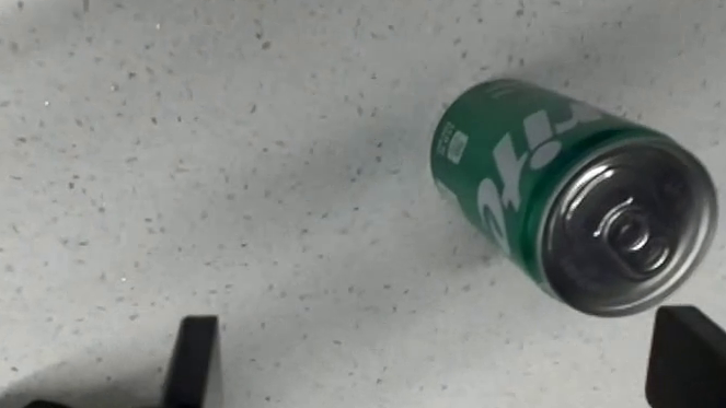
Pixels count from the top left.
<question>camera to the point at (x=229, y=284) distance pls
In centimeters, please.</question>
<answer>Approximately 32.1 centimeters.</answer>
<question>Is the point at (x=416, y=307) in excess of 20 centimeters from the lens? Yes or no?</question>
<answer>Yes.</answer>
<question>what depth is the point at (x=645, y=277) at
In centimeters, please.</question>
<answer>Approximately 24.4 centimeters.</answer>
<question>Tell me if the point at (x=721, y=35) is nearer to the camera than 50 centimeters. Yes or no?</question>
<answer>Yes.</answer>
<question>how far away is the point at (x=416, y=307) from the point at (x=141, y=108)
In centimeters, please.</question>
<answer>Approximately 14.8 centimeters.</answer>
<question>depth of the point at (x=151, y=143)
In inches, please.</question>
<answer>Approximately 11.5 inches.</answer>
